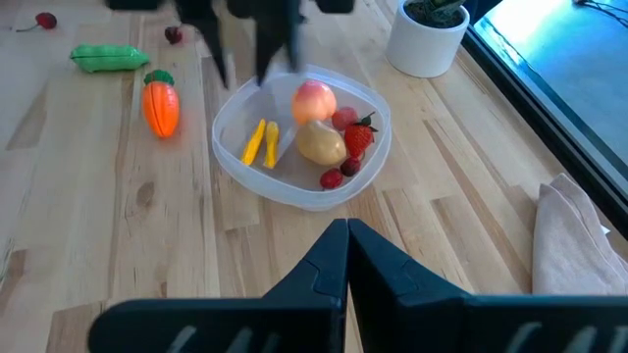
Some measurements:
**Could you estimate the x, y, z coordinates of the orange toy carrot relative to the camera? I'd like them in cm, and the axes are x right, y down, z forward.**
(-17.7, -9.0, 35.6)

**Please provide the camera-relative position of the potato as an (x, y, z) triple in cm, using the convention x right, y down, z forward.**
(0.4, -3.3, 33.8)

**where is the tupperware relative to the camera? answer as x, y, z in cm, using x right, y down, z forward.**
(-3.0, 0.6, 31.5)

